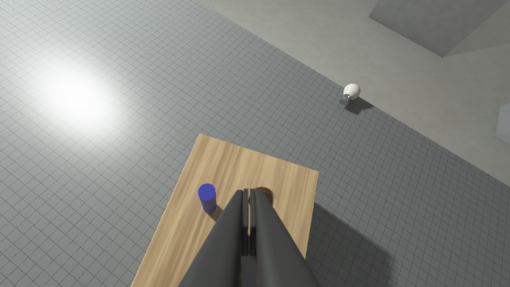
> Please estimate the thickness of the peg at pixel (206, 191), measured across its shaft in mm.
~12 millimeters
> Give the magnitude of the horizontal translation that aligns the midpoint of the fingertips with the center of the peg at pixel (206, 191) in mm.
~27 millimeters
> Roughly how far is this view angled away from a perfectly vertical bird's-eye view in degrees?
~26°
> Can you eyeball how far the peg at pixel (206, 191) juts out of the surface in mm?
~59 millimeters
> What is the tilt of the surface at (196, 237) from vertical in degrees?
~90°
